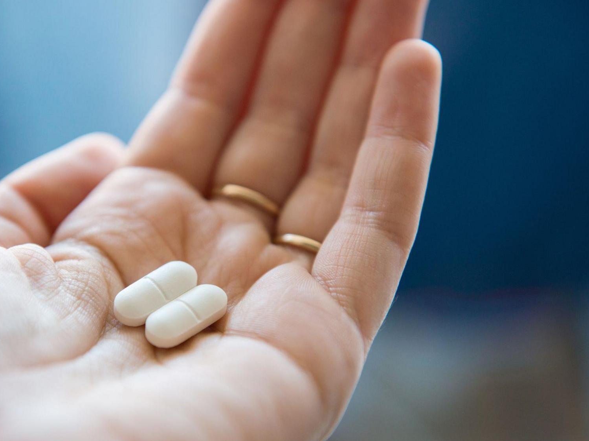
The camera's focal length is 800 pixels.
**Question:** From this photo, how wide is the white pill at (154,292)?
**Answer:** 7 mm

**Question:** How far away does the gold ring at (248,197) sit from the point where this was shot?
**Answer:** 198 mm

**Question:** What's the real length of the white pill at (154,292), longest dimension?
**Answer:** 19 mm

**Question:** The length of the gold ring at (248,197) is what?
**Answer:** 16 mm

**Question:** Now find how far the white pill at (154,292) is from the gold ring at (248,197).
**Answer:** 44 mm

